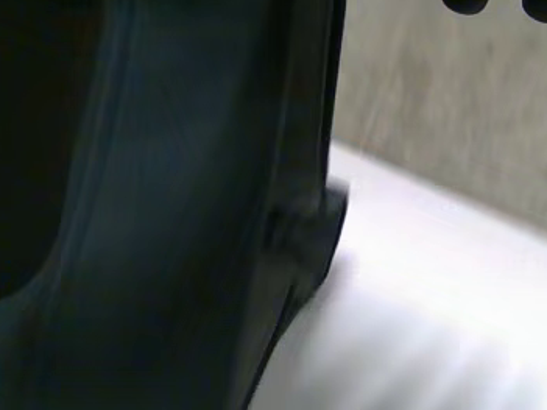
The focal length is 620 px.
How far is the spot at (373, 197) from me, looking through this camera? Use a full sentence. The distance from the camera to the spot at (373, 197) is 59.1 cm.
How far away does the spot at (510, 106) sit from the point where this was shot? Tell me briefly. The depth of the spot at (510, 106) is 58.1 cm.
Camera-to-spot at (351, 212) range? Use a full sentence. The spot at (351, 212) appears at a camera distance of 55.2 cm.
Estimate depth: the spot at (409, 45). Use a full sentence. Measured from the camera, the spot at (409, 45) is 62.8 cm away.
